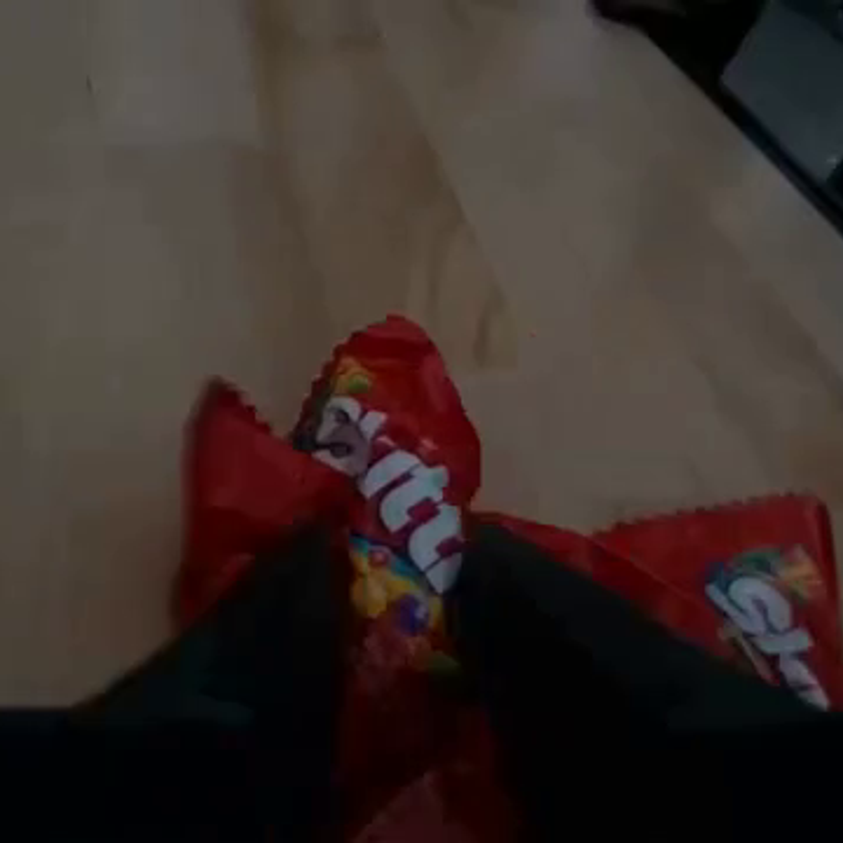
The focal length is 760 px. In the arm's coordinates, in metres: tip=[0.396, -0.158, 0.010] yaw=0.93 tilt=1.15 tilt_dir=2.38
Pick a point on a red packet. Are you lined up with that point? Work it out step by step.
Red packet: at (387, 478)
Where the gripper would land if it went straight down: (406, 561)
Offset right in the picture: about -0.006 m
Offset up in the picture: about 0.006 m
Picture right, in the arm's axes = (cos(yaw), sin(yaw)) = (cos(0.93), sin(0.93)) = (0.598, 0.802)
Picture up, in the arm's axes = (-sin(yaw), cos(yaw)) = (-0.802, 0.598)
Move = offset right * picture right + offset up * picture up = -0.006 * (0.598, 0.802) + 0.006 * (-0.802, 0.598) = (-0.008, -0.001) m
New position = tip + move = (0.396, -0.158) + (-0.008, -0.001) = (0.388, -0.159) m
Length of the move = sqrt((-0.008)^2 + (-0.001)^2) = 0.008 m
Lined up (within 0.02 m)? 0.008 < 0.02, so yes
